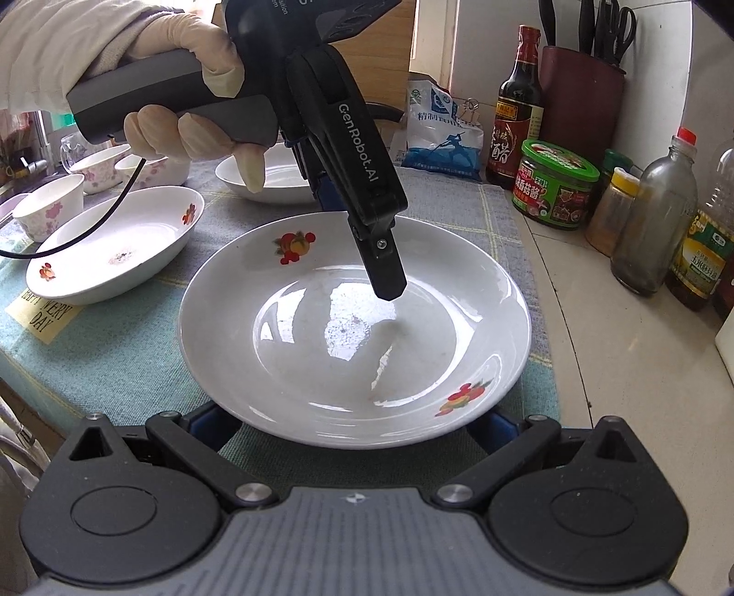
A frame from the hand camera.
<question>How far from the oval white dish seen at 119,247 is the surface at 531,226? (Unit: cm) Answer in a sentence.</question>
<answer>The actual distance between the surface at 531,226 and the oval white dish seen at 119,247 is close to 42.0 cm.</answer>
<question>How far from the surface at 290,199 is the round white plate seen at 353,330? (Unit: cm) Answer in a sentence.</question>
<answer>The actual distance between the round white plate seen at 353,330 and the surface at 290,199 is close to 18.4 cm.</answer>
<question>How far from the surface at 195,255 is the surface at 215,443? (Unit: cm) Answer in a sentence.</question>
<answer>The actual distance between the surface at 215,443 and the surface at 195,255 is close to 19.6 cm.</answer>
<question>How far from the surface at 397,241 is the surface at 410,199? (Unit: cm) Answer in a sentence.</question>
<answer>The actual distance between the surface at 410,199 and the surface at 397,241 is close to 17.8 cm.</answer>
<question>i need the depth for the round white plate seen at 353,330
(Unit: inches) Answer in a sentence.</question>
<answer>The camera sees the round white plate seen at 353,330 at a depth of 6.9 in.</answer>
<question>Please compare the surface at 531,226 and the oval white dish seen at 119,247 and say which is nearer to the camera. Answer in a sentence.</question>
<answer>In the depth comparison of the surface at 531,226 and the oval white dish seen at 119,247, the closer one is the oval white dish seen at 119,247.</answer>
